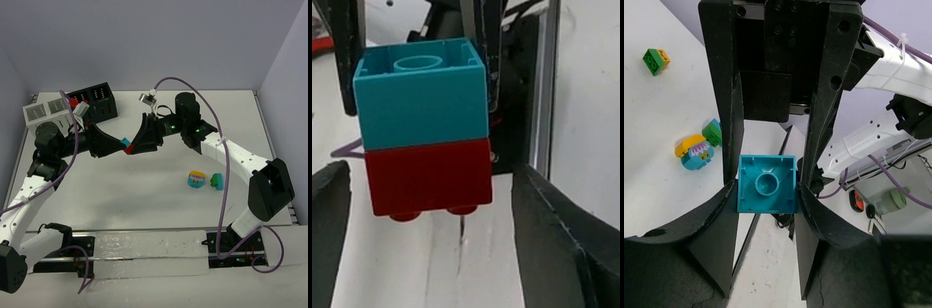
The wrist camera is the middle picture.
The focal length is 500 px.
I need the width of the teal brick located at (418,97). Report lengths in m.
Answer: 0.031 m
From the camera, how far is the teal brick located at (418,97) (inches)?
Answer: 4.8 in
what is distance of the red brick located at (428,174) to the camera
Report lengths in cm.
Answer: 12.8 cm
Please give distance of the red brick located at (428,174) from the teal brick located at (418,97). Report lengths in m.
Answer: 0.021 m
